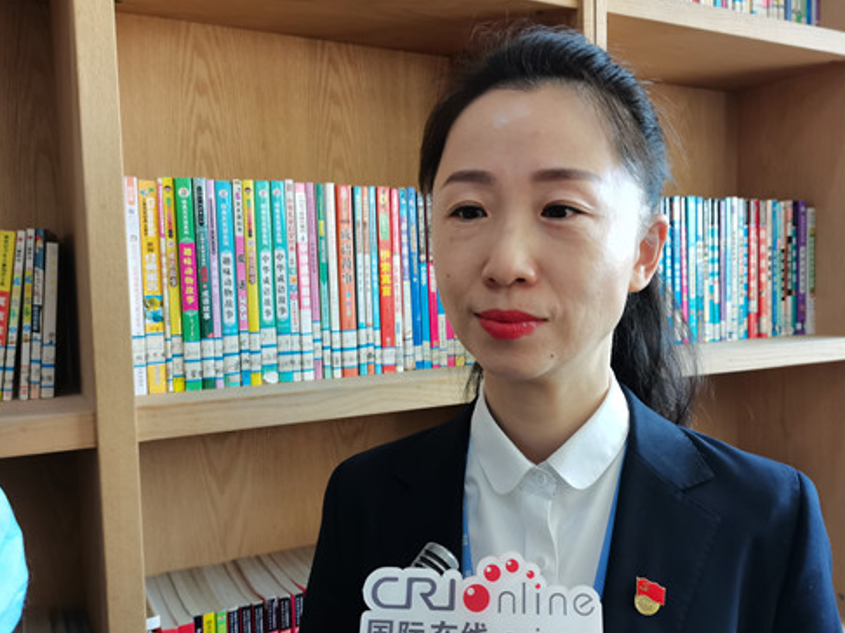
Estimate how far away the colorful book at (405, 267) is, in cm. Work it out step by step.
Endpoints: (403, 188), (409, 370)
True span ≈ 25.4 cm
Span in pixels = sqrt((409 - 403)^2 + (370 - 188)^2) = 182 px
Focal length ≈ 780 px
Distance = focal length * true span / span in pixels = 780 * 25.4 / 182 = 108.9 cm
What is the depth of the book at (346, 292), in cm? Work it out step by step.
Endpoints: (343, 184), (350, 377)
True span ≈ 25.6 cm
Span in pixels = sqrt((350 - 343)^2 + (377 - 184)^2) = 193 px
Distance = focal length * true span / span in pixels = 780 * 25.6 / 193 = 103.5 cm
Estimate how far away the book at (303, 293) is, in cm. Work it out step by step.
Endpoints: (302, 182), (309, 380)
True span ≈ 25.9 cm
Span in pixels = sqrt((309 - 302)^2 + (380 - 182)^2) = 198 px
Distance = focal length * true span / span in pixels = 780 * 25.9 / 198 = 102.0 cm
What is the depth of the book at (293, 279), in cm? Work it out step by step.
Endpoints: (290, 180), (296, 381)
True span ≈ 26.1 cm
Span in pixels = sqrt((296 - 290)^2 + (381 - 180)^2) = 201 px
Distance = focal length * true span / span in pixels = 780 * 26.1 / 201 = 101.3 cm
